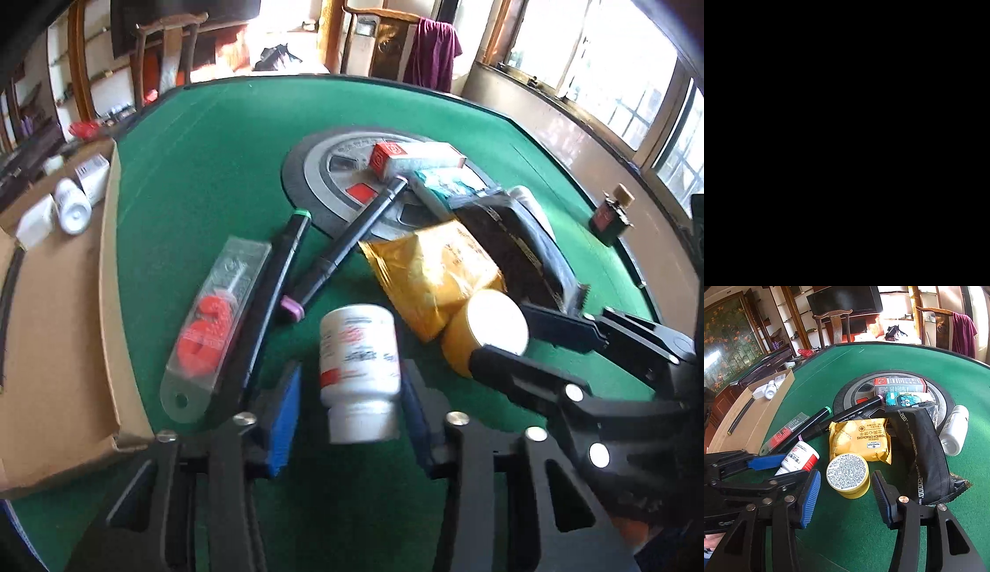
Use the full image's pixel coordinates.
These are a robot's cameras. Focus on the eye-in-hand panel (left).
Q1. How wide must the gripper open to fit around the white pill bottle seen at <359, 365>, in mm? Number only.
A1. 33

